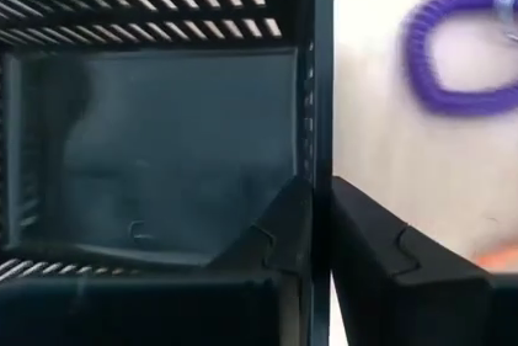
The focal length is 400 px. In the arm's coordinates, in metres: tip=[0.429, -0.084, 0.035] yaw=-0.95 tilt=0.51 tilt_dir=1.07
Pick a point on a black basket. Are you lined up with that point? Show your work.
Black basket: at (108, 92)
Spot straight below the gripper: (335, 190)
Error right in the picture ≈ -0.086 m
Error up in the picture ≈ 0.037 m
Picture right, in the arm's axes = (cos(yaw), sin(yaw)) = (cos(-0.95), sin(-0.95)) = (0.582, -0.813)
Picture up, in the arm's axes = (-sin(yaw), cos(yaw)) = (0.813, 0.582)
Move = error right × picture right + error up × picture up = -0.086 × (0.582, -0.813) + 0.037 × (0.813, 0.582) = (-0.020, 0.091) m
New position = tip + move = (0.429, -0.084) + (-0.020, 0.091) = (0.409, 0.007) m
Length of the move = √((-0.020)² + 0.091²) = 0.093 m
Lined up (within 0.02 m)? 0.093 ≥ 0.02, so no
